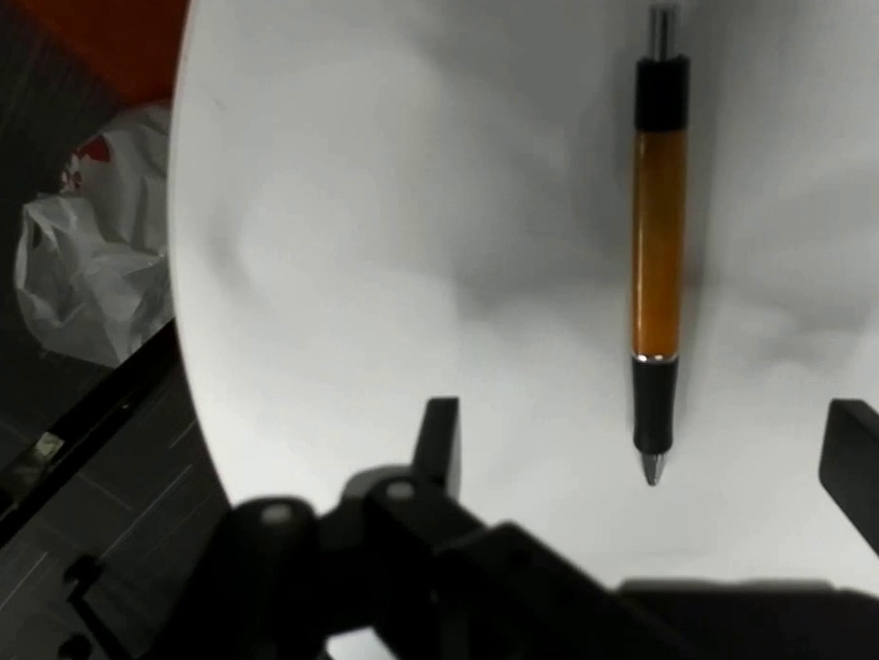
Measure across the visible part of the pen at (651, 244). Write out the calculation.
Physical size: about 1.3 cm
Edge pixels: (632, 244), (683, 245)
Apparent size = sqrt((683 - 632)^2 + (245 - 244)^2) = 51 px
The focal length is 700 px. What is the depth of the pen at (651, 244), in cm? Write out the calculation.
Distance = focal length * physical size / apparent size = 700 * 1.3 / 51 = 17.8 cm
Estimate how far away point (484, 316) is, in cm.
20.7
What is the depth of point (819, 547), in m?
0.233
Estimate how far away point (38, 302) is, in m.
0.868
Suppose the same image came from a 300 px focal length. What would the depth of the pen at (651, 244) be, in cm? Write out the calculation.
Distance = focal length * physical size / apparent size = 300 * 1.3 / 51 = 7.6 cm
